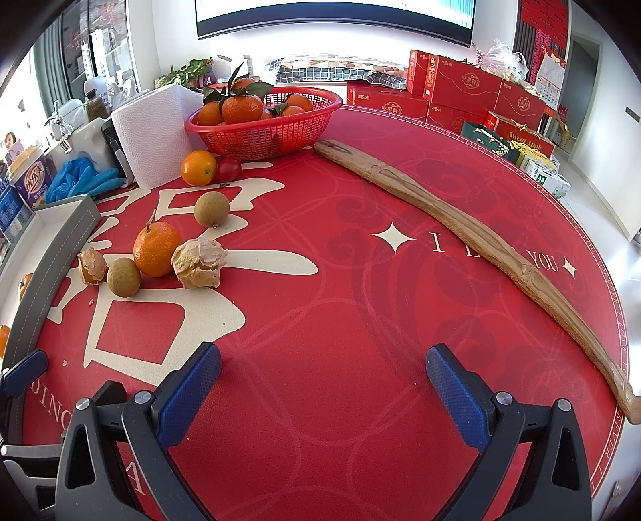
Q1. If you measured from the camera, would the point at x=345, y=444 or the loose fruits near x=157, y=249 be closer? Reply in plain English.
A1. That would be the point at x=345, y=444.

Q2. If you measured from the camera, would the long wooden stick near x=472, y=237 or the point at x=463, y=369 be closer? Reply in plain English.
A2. That would be the point at x=463, y=369.

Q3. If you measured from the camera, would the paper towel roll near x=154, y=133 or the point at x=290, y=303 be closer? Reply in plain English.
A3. That would be the point at x=290, y=303.

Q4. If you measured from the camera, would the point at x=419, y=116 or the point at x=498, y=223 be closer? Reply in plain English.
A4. That would be the point at x=498, y=223.

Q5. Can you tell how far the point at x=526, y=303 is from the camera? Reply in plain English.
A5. 12.6 cm.

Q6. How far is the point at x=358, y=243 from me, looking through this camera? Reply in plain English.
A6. Roughly 15.4 cm.

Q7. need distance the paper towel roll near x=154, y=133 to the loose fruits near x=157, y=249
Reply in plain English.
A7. Looks like 13.9 cm.

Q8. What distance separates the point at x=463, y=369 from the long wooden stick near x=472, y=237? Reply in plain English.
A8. Around 10.5 cm.

